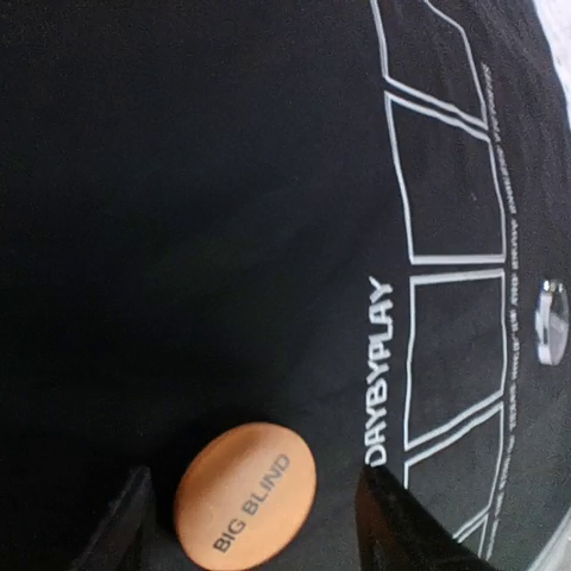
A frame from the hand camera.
Query: Alignment to the orange disc, two components please: lateral and vertical. [mm]
Result: left: 2 millimeters, down: 14 millimeters
Query: how far in front of the tool tip is the orange disc, along the approach
[mm]
Result: 6 millimeters
